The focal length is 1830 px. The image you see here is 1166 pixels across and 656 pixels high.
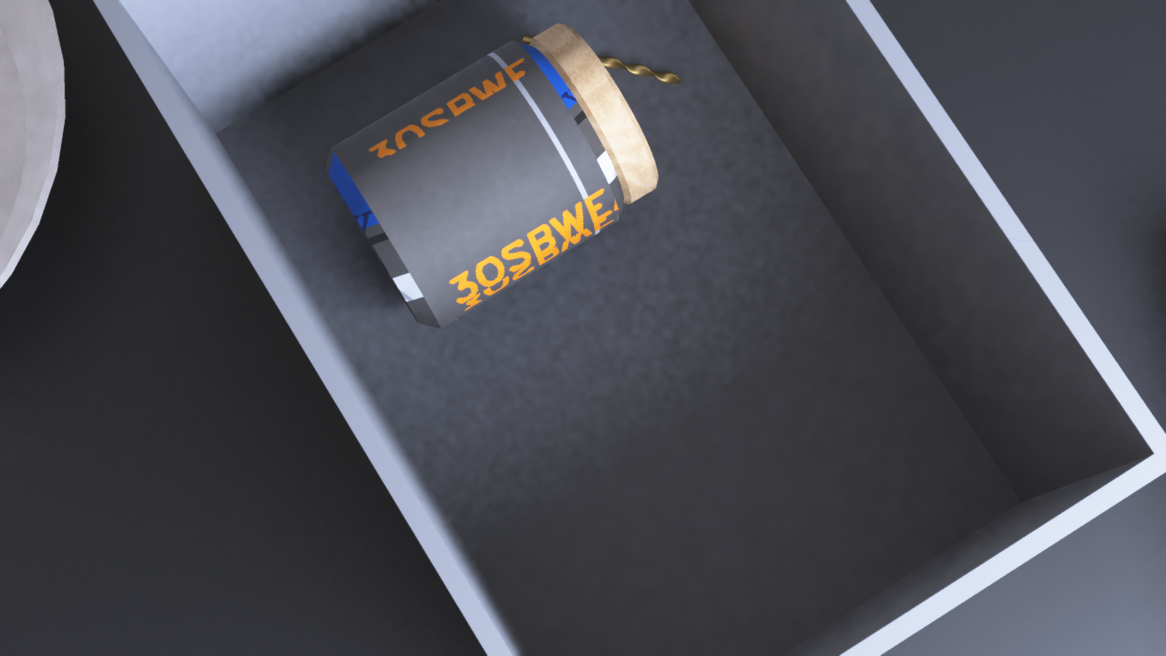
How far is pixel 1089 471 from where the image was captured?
59.5cm

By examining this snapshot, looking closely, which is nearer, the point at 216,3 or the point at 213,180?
the point at 213,180

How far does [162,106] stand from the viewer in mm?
549

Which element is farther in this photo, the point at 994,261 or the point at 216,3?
the point at 216,3

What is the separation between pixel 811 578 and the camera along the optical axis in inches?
27.10

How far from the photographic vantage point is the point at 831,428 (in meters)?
0.70

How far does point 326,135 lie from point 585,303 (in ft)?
0.40

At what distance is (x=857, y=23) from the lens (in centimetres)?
55.5

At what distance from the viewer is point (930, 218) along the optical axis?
0.60 meters

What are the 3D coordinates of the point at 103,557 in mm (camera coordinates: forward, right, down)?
(694, -182, 87)

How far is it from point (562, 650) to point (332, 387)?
0.19 metres

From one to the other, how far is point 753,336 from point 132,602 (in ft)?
0.84

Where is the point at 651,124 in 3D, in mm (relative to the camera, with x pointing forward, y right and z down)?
(720, 27, -80)

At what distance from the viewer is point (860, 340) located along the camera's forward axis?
0.70 metres

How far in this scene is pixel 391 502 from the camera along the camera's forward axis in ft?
2.29

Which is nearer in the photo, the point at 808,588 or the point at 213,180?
the point at 213,180

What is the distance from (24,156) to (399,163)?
0.573 ft

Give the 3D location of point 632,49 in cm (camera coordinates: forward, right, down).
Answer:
(72.6, 2.0, -11.1)

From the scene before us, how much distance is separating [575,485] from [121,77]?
0.24 metres

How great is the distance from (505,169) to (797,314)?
0.14 metres

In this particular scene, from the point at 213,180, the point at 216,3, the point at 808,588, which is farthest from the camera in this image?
the point at 808,588

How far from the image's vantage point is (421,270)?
64.0cm

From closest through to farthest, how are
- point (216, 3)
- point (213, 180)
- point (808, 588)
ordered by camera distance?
point (213, 180), point (216, 3), point (808, 588)
